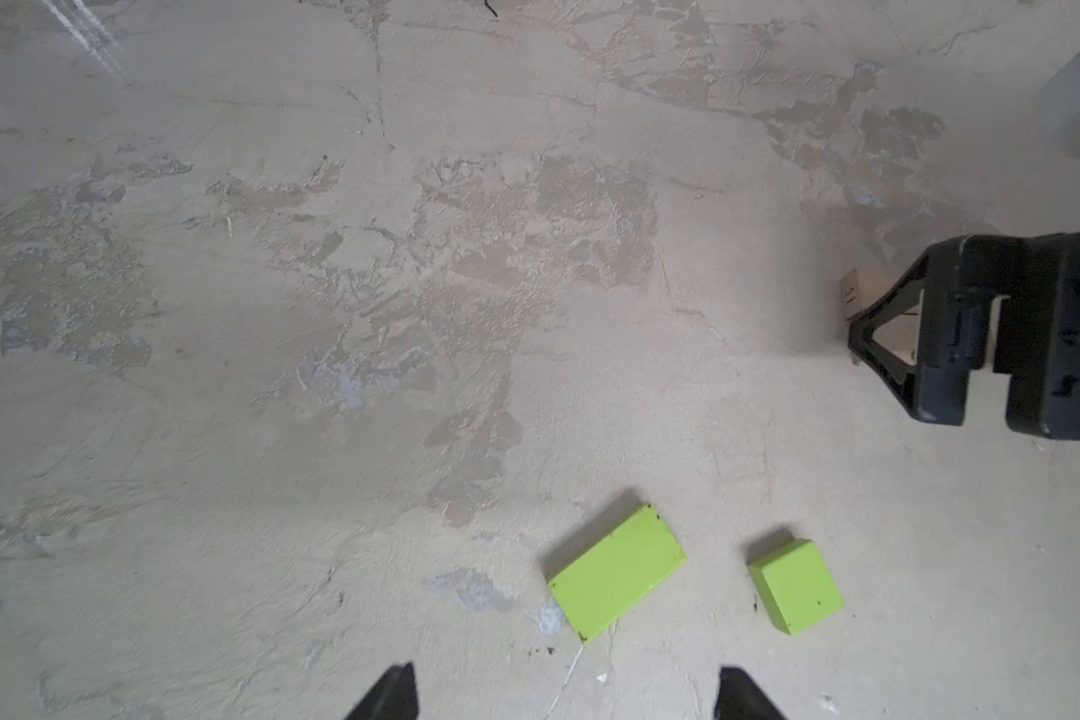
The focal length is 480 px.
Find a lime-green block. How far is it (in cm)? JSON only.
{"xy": [634, 559], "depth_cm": 22.0}
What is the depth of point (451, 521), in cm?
23.3
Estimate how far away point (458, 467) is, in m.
0.240
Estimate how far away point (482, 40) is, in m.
0.313
